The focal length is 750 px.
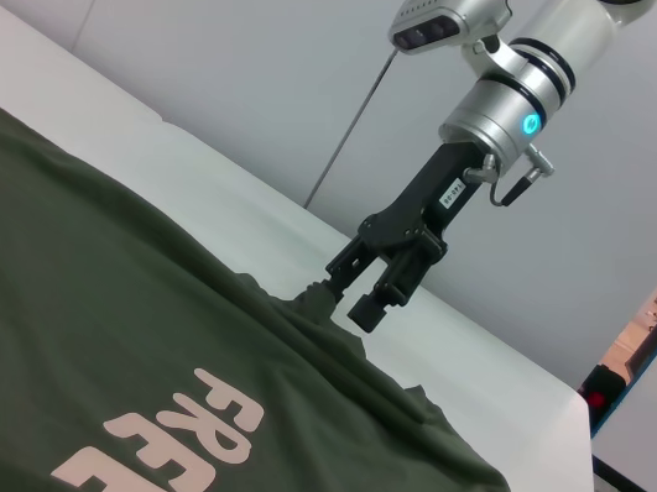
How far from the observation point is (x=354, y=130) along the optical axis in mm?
889

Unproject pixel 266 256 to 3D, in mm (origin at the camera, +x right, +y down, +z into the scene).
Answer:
(-56, 9, 674)

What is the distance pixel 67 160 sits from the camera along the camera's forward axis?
583 millimetres

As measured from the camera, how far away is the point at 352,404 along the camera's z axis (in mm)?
474

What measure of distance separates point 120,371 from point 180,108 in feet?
2.012

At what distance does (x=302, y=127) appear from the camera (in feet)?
2.966

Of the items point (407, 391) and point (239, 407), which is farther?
point (407, 391)

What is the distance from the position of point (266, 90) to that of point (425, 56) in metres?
0.193

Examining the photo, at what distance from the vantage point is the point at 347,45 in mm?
877

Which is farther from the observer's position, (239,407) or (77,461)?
(239,407)

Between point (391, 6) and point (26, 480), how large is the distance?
0.704m

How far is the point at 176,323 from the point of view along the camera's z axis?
45.8 centimetres

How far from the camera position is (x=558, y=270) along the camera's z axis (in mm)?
847

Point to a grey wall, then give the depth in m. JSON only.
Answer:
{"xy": [225, 48], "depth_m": 0.916}

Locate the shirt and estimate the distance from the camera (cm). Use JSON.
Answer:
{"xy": [64, 307], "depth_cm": 40.5}

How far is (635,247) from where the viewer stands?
823 mm

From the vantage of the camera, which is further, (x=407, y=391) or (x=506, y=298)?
(x=506, y=298)

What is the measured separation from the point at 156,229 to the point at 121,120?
30.5cm

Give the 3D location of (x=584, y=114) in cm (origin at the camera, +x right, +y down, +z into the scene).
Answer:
(27.3, -14.1, 81.9)
